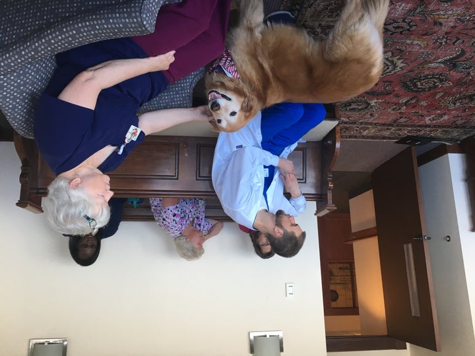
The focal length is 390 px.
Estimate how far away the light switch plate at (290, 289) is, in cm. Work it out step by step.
Endpoints: (289, 282), (290, 297)
True size ≈ 11.1 cm
Apparent size = sqrt((290 - 289)^2 + (297 - 282)^2) = 15 px
Distance from the camera = focal length * true size / apparent size = 390 * 11.1 / 15 = 288.6 cm
